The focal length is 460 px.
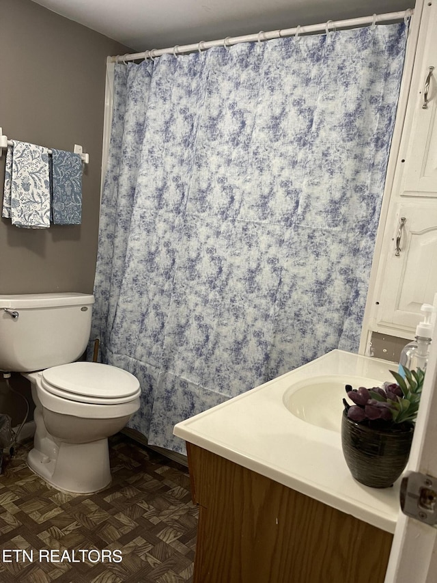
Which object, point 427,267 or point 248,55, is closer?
point 427,267

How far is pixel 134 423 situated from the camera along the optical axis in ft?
8.52

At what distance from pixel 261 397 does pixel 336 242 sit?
2.99ft

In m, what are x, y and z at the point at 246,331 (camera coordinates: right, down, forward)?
(0.13, 0.19, 2.14)

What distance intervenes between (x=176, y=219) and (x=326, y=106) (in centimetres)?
91

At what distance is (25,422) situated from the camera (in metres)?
2.49

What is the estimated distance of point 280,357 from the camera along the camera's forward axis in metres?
2.09

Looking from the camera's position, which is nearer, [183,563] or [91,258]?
[183,563]

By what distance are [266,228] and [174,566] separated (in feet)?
4.63

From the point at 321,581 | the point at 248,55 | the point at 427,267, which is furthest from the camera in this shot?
the point at 248,55

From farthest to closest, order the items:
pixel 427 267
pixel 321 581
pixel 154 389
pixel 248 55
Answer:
pixel 154 389 → pixel 248 55 → pixel 427 267 → pixel 321 581

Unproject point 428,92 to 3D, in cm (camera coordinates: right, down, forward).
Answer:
(72, -68, 158)

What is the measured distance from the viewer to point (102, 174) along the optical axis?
263 cm

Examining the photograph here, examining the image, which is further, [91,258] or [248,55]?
[91,258]

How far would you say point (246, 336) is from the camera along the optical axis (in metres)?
2.14

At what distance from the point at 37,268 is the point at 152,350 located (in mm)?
734

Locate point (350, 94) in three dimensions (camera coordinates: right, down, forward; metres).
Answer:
(0.52, -0.77, 1.81)

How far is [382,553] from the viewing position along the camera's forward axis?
0.80m

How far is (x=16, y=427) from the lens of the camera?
2455mm

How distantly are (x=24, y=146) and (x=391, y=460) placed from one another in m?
2.05

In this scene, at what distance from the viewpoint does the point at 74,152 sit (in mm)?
2426

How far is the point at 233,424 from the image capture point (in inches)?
41.9

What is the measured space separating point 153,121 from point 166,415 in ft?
5.09
